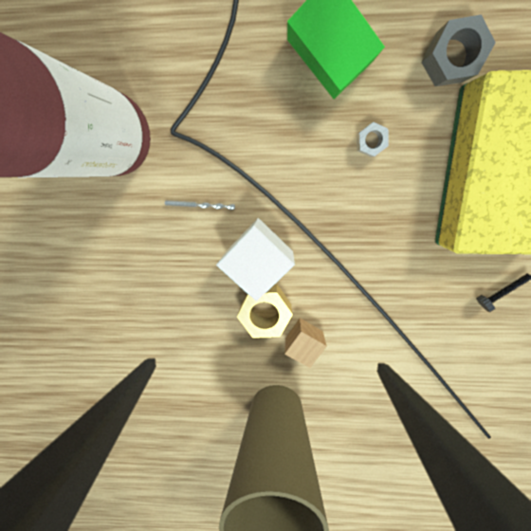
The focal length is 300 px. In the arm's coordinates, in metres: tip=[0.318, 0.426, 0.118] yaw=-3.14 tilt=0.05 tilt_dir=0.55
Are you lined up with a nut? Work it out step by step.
Nut: pixel (265, 323)
Spot straight below the gripper: (274, 270)
Gap right in the image ≈ -0.006 m
Gap up in the image ≈ -0.056 m
Image right, in the arm's axes = (cos(yaw), sin(yaw)) = (cos(-3.14), sin(-3.14)) = (-1.000, -0.002)
Image up, in the arm's axes = (-sin(yaw), cos(yaw)) = (0.002, -1.000)
Move = gap right * image right + gap up * image up = -0.006 * (-1.000, -0.002) + (-0.056) * (0.002, -1.000) = (0.006, 0.056) m
Goal = tip + move = (0.318, 0.426) + (0.006, 0.056) = (0.324, 0.482) m
Distance to move = sqrt(0.006^2 + 0.056^2) = 0.056 m
Lined up (within 0.02 m)? 0.056 >= 0.02, so no
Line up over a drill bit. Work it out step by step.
Drill bit: pixel (195, 204)
Spot straight below the gripper: (274, 270)
Gap right in the image ≈ -0.064 m
Gap up in the image ≈ 0.041 m
Image right, in the arm's axes = (cos(yaw), sin(yaw)) = (cos(-3.14), sin(-3.14)) = (-1.000, -0.002)
Image up, in the arm's axes = (-sin(yaw), cos(yaw)) = (0.002, -1.000)
Move = gap right * image right + gap up * image up = -0.064 * (-1.000, -0.002) + 0.041 * (0.002, -1.000) = (0.064, -0.041) m
Goal = tip + move = (0.318, 0.426) + (0.064, -0.041) = (0.382, 0.385) m
Distance to move = sqrt(0.064^2 + (-0.041)^2) = 0.076 m
Lined up to begin with (within 0.02 m)? 0.076 >= 0.02, so no
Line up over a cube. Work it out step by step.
Cube: pixel (257, 260)
Spot straight below the gripper: (274, 270)
Gap right in the image ≈ -0.012 m
Gap up in the image ≈ 0.007 m
Image right, in the arm's axes = (cos(yaw), sin(yaw)) = (cos(-3.14), sin(-3.14)) = (-1.000, -0.002)
Image up, in the arm's axes = (-sin(yaw), cos(yaw)) = (0.002, -1.000)
Move = gap right * image right + gap up * image up = -0.012 * (-1.000, -0.002) + 0.007 * (0.002, -1.000) = (0.012, -0.007) m
Goal = tip + move = (0.318, 0.426) + (0.012, -0.007) = (0.330, 0.419) m
Distance to move = sqrt(0.012^2 + (-0.007)^2) = 0.014 m
Lined up to begin with (within 0.02 m)? 0.014 < 0.02, so yes
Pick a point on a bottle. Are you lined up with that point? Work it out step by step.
Bottle: pixel (64, 119)
Spot straight below the gripper: (274, 270)
Gap right in the image ≈ -0.097 m
Gap up in the image ≈ 0.087 m
Image right, in the arm's axes = (cos(yaw), sin(yaw)) = (cos(-3.14), sin(-3.14)) = (-1.000, -0.002)
Image up, in the arm's axes = (-sin(yaw), cos(yaw)) = (0.002, -1.000)
Move = gap right * image right + gap up * image up = -0.097 * (-1.000, -0.002) + 0.087 * (0.002, -1.000) = (0.097, -0.087) m
Goal = tip + move = (0.318, 0.426) + (0.097, -0.087) = (0.415, 0.339) m
Distance to move = sqrt(0.097^2 + (-0.087)^2) = 0.130 m
Lined up (within 0.02 m)? 0.130 >= 0.02, so no
